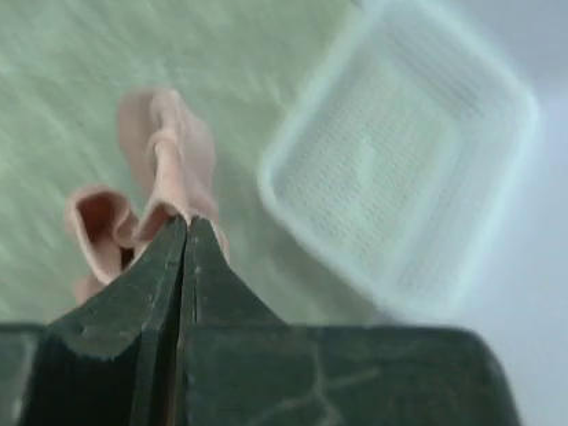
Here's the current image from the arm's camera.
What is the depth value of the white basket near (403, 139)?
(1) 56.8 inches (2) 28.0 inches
2
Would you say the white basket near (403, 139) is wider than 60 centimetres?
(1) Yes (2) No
2
